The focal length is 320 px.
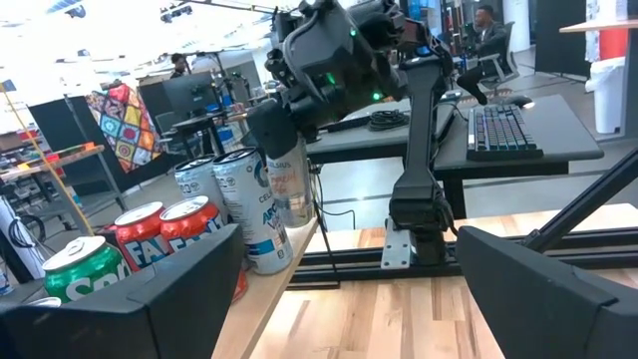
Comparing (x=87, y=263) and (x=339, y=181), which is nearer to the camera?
(x=87, y=263)

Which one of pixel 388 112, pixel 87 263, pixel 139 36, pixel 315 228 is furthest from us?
pixel 139 36

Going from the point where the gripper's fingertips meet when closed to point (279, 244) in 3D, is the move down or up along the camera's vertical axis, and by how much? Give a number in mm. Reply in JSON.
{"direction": "down", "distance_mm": 59}

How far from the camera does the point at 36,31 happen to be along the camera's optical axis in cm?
423.4

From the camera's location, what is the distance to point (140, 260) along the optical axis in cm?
36.5

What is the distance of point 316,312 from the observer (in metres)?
0.537

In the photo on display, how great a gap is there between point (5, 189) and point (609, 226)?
355.9 centimetres

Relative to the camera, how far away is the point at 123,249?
0.364 m

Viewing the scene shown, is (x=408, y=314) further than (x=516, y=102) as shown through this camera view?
No

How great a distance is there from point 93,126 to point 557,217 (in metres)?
5.930

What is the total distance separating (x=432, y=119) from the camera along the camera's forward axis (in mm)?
544

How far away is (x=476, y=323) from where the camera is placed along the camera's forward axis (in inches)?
17.19

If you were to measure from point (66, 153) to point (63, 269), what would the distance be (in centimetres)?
416.1

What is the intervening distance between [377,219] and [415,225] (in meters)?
1.891

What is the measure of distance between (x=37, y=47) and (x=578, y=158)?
5898mm

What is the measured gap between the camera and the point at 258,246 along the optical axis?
1.287 ft

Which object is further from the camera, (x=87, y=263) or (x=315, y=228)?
(x=315, y=228)

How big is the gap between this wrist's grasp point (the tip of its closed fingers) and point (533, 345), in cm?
5.6

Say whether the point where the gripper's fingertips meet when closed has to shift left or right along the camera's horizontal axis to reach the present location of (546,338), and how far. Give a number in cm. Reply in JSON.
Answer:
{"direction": "right", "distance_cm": 3.9}

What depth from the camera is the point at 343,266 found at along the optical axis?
0.619 metres

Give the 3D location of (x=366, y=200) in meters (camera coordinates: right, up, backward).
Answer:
(0.381, -0.158, -2.772)

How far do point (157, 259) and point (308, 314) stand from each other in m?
0.270

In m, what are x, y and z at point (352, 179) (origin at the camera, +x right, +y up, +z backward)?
(0.314, 0.025, -3.331)

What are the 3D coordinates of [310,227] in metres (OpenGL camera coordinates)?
(-0.018, -0.071, -0.505)

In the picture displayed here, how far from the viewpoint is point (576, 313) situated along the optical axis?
6.3cm

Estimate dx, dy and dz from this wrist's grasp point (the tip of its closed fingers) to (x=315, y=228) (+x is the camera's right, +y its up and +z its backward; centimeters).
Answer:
(-2.0, -5.6, -41.1)

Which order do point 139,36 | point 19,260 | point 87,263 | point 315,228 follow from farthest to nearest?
point 139,36
point 19,260
point 315,228
point 87,263
